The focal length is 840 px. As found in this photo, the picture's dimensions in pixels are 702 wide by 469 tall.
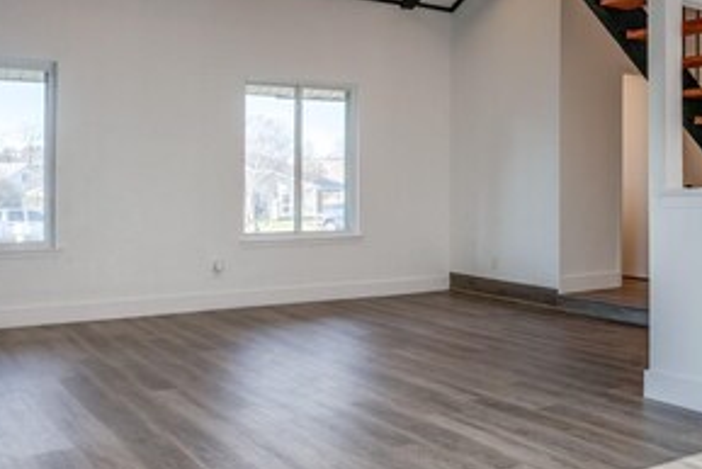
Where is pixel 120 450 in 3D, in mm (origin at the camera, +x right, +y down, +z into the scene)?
(-995, 947, 3839)

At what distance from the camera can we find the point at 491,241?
28.2 feet

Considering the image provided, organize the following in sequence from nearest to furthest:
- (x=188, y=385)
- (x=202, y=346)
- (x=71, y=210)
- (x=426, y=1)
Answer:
1. (x=188, y=385)
2. (x=202, y=346)
3. (x=71, y=210)
4. (x=426, y=1)

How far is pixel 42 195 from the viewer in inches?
292

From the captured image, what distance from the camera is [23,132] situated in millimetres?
7327

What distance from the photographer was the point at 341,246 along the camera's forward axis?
863cm

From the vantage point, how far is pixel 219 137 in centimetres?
801

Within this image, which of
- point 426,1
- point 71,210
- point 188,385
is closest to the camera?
point 188,385

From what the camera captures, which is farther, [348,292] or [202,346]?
[348,292]

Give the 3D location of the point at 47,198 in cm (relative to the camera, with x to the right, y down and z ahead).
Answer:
(-251, -31, 739)

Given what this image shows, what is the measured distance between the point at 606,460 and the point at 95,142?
17.9 feet

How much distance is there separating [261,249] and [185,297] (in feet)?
2.81

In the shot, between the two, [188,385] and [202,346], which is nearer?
[188,385]

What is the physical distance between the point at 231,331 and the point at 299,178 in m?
2.18

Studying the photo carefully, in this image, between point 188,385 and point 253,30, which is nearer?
point 188,385

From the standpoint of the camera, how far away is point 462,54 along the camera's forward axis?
9012 millimetres

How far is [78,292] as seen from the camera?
7.46 metres

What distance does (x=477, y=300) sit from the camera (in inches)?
329

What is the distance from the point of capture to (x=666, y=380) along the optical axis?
14.3 feet

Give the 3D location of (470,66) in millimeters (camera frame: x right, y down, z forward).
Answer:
(1294, -1807, 8912)

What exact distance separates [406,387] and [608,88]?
14.7 feet

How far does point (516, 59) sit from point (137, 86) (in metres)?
3.58

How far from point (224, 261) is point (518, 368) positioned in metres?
3.61
